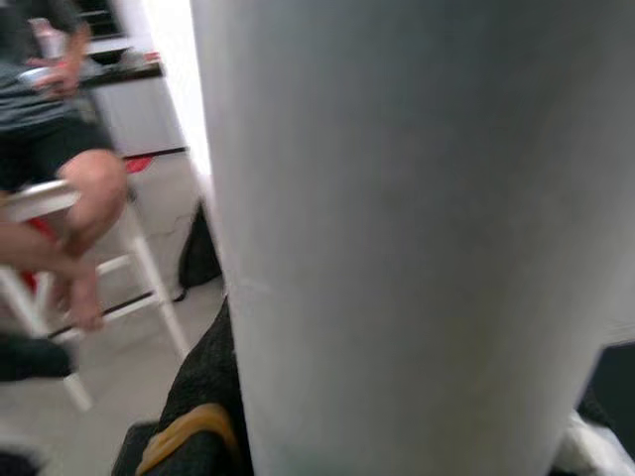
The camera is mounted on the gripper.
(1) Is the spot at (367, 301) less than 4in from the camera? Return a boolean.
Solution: true
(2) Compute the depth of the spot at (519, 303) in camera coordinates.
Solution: 50mm
